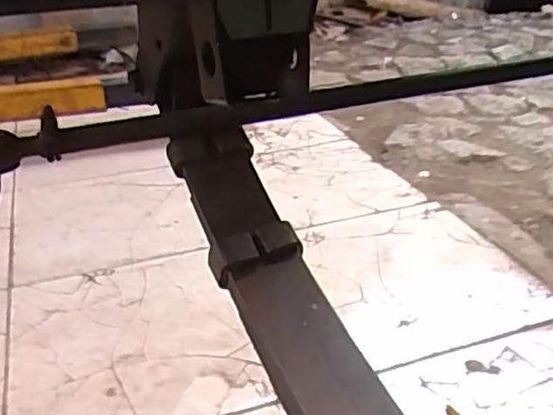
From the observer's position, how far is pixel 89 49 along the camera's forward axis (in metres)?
1.817

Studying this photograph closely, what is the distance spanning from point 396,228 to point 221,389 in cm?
44.7

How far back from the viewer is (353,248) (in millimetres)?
1034

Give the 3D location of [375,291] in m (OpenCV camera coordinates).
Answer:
(0.149, 0.126, 0.950)

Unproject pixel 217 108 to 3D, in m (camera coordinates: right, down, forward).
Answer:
(-0.049, -0.083, 0.535)

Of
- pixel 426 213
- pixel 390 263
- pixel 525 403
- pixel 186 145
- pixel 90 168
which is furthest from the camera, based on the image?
pixel 90 168

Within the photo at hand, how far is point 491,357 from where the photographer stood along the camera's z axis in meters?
0.816

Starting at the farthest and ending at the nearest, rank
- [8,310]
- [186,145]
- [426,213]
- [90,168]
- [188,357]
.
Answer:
[90,168]
[426,213]
[8,310]
[188,357]
[186,145]

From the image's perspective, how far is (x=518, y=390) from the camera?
76.7 centimetres

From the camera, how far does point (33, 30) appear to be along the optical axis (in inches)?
63.24

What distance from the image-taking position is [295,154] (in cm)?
134.6

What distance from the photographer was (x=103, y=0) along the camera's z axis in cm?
52.9

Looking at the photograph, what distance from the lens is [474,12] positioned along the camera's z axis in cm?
204.5

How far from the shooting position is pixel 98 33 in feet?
5.783

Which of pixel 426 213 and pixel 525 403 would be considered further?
pixel 426 213

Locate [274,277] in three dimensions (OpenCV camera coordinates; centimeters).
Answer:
(-0.1, 5.4, 49.2)

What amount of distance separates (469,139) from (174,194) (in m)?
0.652

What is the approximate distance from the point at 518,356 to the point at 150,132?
1.847 feet

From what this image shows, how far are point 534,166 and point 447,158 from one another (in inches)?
6.79

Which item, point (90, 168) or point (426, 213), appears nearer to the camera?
point (426, 213)

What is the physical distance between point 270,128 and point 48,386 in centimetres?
79.3

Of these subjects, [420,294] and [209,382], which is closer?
[209,382]

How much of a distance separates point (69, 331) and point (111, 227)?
0.278 metres
